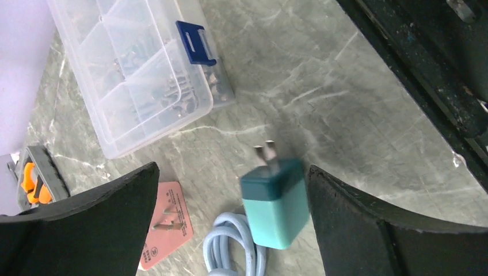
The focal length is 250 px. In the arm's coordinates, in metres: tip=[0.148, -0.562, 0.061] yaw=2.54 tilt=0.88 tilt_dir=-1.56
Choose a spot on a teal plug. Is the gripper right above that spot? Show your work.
Teal plug: at (273, 191)
Where the gripper would land: (262, 156)
Offset right in the picture ≈ 0.026 m
Offset up in the picture ≈ -0.009 m
Picture right, in the arm's axes = (cos(yaw), sin(yaw)) = (cos(2.54), sin(2.54)) = (-0.824, 0.566)
Picture up, in the arm's axes = (-sin(yaw), cos(yaw)) = (-0.566, -0.824)
Move = offset right · picture right + offset up · picture up = 0.026 · (-0.824, 0.566) + (-0.009) · (-0.566, -0.824) = (-0.016, 0.022) m
New position = tip + move = (0.148, -0.562) + (-0.016, 0.022) = (0.132, -0.540) m
Length of the move = √((-0.016)² + 0.022²) = 0.027 m
Lined up (within 0.02 m)? 0.027 ≥ 0.02, so no
